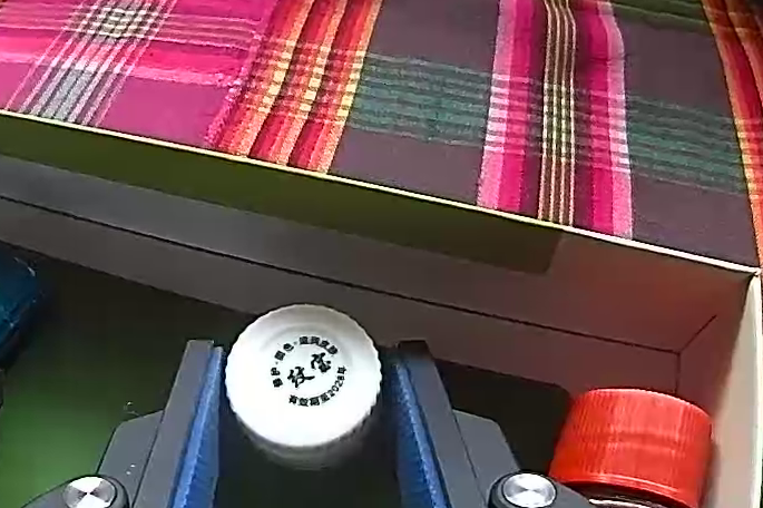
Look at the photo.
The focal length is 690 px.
### What's the depth to the white cap, in metres? Tell me briefly.
Roughly 0.112 m.

### the white cap, width
I need it in metres. Tell me briefly.
It measures about 0.025 m.

